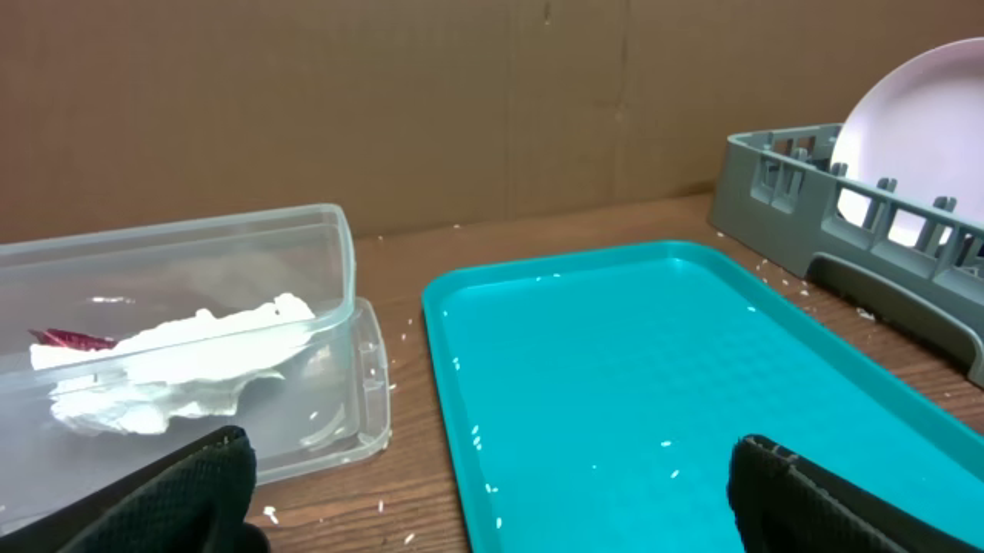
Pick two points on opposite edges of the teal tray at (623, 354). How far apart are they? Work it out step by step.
True size ~ 32.0 cm
Opposite edges: (440, 397), (921, 397)
Size in pixels = 921 - 440 = 481 px
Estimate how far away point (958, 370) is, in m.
0.369
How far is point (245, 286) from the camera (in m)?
0.426
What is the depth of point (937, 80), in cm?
45.7
